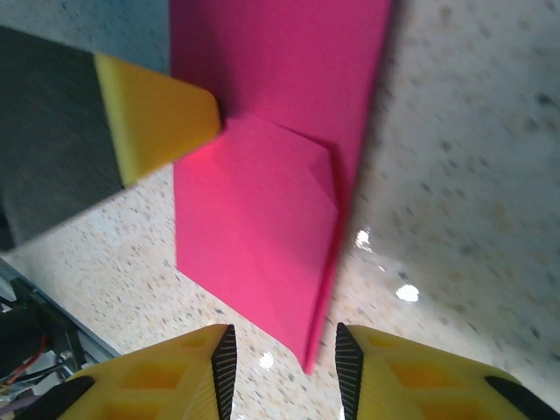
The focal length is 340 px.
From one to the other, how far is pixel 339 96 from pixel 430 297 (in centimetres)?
6.4

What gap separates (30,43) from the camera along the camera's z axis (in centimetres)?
8.3

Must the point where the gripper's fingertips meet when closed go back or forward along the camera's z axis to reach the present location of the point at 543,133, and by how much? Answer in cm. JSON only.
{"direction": "back", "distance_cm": 2.0}

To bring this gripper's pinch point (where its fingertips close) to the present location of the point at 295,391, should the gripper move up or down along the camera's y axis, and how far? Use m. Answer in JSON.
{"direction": "down", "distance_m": 0.046}

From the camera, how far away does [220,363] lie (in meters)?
0.076

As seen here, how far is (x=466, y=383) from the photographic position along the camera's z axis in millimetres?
59

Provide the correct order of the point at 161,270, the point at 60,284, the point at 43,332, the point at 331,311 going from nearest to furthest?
the point at 331,311 < the point at 161,270 < the point at 60,284 < the point at 43,332

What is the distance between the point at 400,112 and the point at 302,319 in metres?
0.084

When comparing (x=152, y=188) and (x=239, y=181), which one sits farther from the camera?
(x=152, y=188)

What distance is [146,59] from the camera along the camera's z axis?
0.501ft

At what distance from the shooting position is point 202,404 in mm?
62

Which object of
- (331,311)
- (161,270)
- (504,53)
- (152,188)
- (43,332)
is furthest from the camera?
(43,332)

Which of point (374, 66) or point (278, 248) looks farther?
point (278, 248)

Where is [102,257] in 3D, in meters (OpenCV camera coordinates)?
(-0.134, 0.033, 0.256)

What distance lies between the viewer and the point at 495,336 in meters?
0.092

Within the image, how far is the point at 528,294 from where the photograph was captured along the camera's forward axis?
84mm

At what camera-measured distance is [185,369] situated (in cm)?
6.8

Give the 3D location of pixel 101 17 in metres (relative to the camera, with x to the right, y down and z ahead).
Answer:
(-0.088, -0.096, 0.166)

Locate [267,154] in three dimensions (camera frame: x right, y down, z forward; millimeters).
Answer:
(-5, -21, 123)

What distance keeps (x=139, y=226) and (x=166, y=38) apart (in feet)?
0.355

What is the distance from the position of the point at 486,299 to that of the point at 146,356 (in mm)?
85

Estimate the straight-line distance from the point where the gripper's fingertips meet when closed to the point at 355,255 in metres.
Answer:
0.037

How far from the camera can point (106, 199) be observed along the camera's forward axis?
0.094 metres

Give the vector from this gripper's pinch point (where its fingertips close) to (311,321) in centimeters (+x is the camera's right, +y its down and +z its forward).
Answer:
(1.0, 0.6, 3.6)

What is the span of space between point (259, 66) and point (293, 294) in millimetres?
84

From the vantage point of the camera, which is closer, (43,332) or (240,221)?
(240,221)
